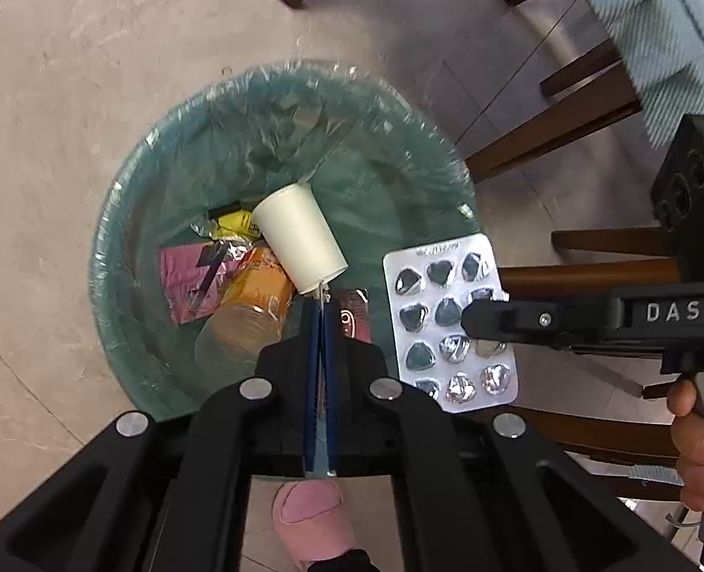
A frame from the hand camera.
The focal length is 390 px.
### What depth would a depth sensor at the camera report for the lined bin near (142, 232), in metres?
Around 0.211 m

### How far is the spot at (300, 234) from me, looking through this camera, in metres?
Around 0.336 m

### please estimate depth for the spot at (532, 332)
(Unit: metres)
Around 0.150 m

